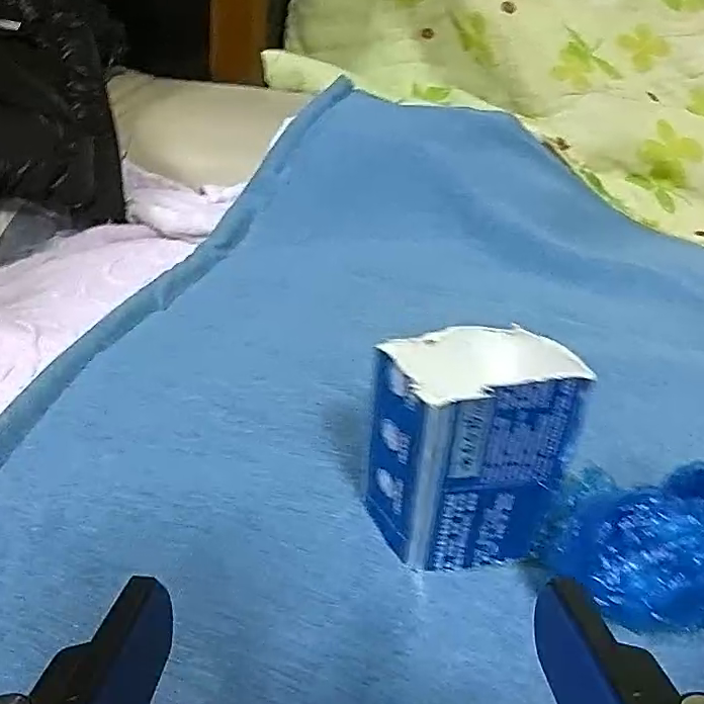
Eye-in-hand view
Would a finger opening of 6 inches be wide enough for the small blue box at (476, 413)?
Options: No | Yes
-> Yes
Which way must the shiny blue plastic bag at (695, 550) move to reach the small blue box at (476, 413), left or right?
Options: right | left
-> left
Considering only the vertical axis of the image, is the shiny blue plastic bag at (695, 550) down or up from the small blue box at (476, 413)?
Options: up | down
-> down
